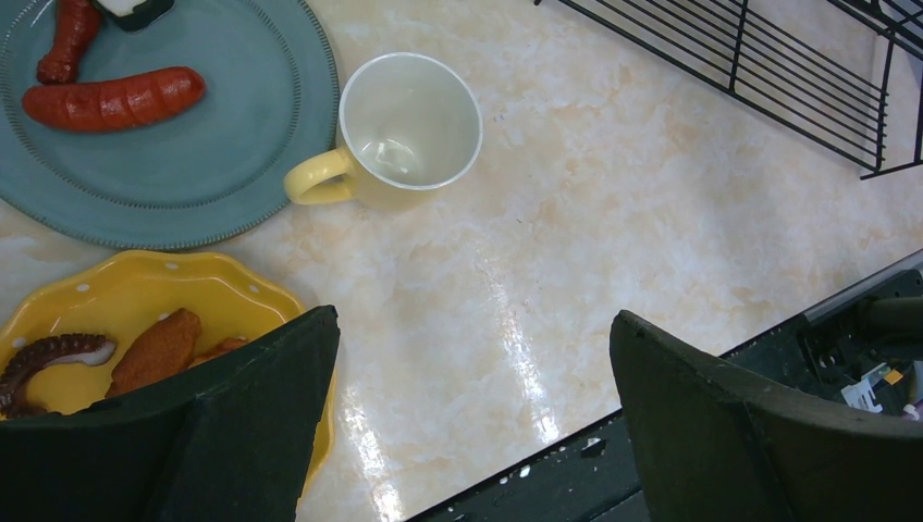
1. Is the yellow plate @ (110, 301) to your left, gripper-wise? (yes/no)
yes
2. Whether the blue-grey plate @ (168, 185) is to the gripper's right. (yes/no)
no
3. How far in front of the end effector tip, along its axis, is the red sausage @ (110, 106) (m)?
0.17 m
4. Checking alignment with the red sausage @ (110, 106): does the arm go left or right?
left
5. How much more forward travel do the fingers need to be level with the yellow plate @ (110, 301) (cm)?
8 cm
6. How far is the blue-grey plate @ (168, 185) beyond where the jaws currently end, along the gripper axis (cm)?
15 cm
